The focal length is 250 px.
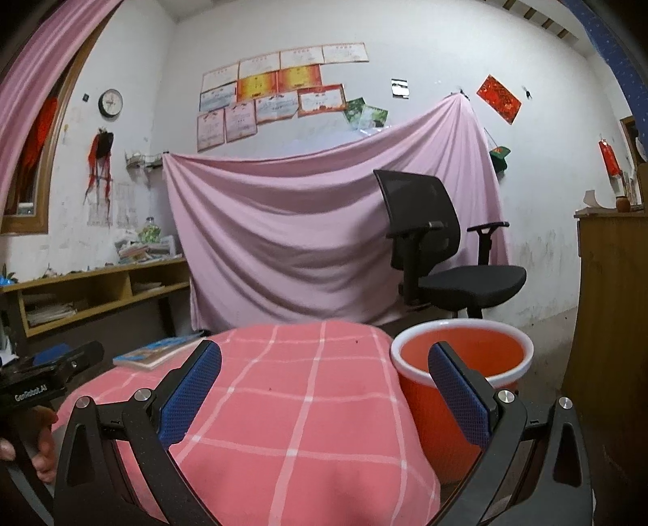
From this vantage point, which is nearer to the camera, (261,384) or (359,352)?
(261,384)

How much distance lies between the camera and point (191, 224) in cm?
123.0

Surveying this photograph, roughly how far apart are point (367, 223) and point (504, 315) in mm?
1067

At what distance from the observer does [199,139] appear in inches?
50.33

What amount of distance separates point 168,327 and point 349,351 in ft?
4.742

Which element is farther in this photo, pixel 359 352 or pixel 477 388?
pixel 359 352

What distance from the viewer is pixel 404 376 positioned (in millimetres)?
349

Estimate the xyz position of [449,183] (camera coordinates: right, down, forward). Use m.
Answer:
(0.689, -0.468, 1.158)

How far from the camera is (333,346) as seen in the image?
1.433 ft

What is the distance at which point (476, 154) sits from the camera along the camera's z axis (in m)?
1.112

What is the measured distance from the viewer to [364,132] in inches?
47.75

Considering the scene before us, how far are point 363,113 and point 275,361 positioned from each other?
53.51 inches

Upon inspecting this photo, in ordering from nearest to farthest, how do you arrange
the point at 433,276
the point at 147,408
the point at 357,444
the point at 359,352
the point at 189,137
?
the point at 147,408 → the point at 357,444 → the point at 359,352 → the point at 433,276 → the point at 189,137

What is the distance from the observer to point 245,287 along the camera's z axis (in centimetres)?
125.2

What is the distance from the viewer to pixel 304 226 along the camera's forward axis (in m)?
1.231

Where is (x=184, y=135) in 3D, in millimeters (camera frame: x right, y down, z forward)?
(-898, -885, 1281)

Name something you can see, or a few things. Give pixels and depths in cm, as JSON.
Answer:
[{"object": "bin", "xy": [432, 414], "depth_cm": 32.0}]

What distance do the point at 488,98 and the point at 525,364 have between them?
1774 millimetres
